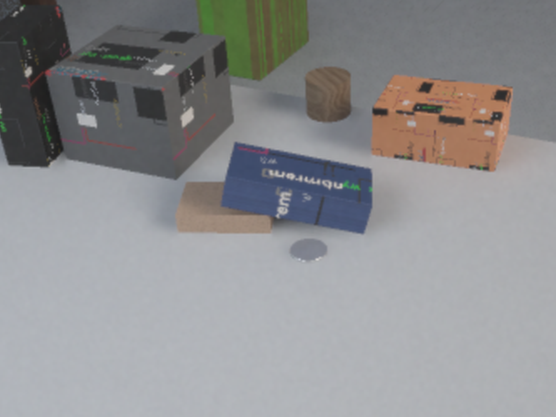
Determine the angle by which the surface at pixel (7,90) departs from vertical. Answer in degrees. 0
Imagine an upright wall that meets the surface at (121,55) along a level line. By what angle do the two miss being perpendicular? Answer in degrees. 0
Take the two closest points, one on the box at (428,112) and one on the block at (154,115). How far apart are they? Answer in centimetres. 12.2
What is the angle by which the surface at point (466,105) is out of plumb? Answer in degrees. 90
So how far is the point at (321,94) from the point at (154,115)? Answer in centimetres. 14.1
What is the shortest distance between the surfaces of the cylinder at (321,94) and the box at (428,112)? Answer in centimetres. 3.5
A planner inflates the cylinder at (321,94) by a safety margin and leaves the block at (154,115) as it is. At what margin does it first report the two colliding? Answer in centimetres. 5.9
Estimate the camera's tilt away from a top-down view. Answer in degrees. 56
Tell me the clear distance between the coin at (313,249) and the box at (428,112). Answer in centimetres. 11.2
